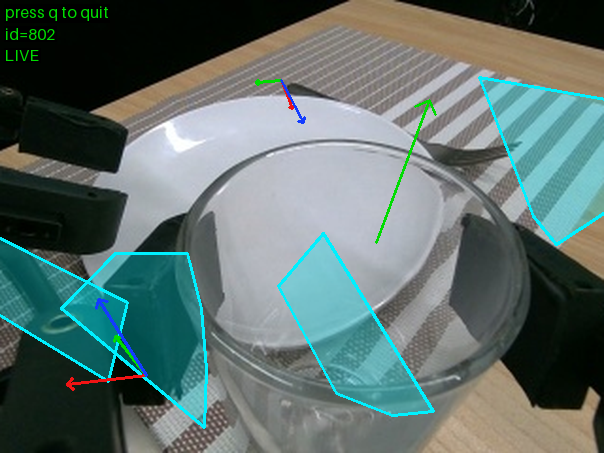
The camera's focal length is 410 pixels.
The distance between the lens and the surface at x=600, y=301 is 0.07 m.
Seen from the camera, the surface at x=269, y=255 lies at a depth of 0.11 m.
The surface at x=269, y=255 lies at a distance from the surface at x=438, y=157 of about 0.20 m.
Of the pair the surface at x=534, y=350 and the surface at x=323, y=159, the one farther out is the surface at x=323, y=159.
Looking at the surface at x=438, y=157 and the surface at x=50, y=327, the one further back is the surface at x=438, y=157.
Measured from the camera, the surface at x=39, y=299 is 0.20 m away.
